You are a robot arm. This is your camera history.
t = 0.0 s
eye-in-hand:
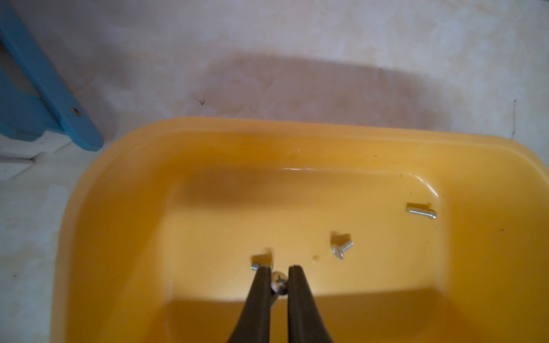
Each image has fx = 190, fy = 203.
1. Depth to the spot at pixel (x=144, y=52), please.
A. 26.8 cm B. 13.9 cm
B
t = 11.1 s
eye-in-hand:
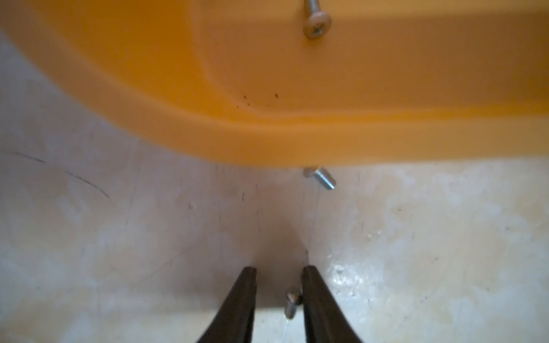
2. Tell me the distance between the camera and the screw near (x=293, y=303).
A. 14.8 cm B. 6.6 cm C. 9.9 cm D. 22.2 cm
C
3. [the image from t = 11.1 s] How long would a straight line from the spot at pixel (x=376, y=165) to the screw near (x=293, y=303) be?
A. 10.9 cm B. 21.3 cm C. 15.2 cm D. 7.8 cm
D
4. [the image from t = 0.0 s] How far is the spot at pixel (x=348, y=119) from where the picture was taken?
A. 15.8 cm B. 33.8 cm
A
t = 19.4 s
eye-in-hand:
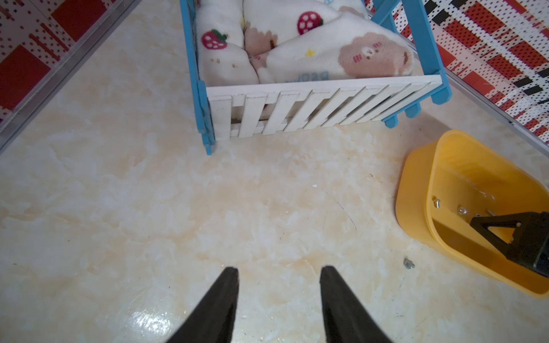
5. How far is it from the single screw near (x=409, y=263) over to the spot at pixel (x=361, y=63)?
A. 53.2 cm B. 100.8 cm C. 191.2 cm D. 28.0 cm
D
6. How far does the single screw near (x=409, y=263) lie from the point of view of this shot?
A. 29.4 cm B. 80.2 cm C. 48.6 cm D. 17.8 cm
A
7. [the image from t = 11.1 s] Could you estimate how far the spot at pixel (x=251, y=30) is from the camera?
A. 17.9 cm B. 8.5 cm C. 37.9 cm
B
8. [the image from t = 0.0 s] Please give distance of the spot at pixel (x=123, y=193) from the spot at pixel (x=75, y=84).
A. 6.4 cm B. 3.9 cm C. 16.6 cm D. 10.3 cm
D
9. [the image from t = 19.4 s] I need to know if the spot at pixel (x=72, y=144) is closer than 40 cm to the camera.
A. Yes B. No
A
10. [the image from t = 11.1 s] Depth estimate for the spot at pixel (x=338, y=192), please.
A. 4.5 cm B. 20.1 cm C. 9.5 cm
C
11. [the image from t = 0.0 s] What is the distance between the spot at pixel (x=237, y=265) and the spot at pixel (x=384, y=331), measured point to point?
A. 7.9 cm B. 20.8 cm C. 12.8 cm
C
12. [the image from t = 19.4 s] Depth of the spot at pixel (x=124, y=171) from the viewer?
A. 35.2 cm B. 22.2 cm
B
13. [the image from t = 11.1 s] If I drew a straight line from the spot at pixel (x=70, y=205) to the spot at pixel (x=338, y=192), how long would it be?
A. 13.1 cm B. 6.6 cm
A
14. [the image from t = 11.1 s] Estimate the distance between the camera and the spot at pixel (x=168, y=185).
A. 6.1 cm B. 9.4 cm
B
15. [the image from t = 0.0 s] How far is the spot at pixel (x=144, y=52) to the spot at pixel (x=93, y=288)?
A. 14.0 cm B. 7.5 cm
A
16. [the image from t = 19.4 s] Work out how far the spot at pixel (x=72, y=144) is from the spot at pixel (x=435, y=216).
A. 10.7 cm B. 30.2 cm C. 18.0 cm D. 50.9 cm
D
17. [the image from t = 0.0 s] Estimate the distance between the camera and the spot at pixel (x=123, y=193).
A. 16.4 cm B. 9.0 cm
B
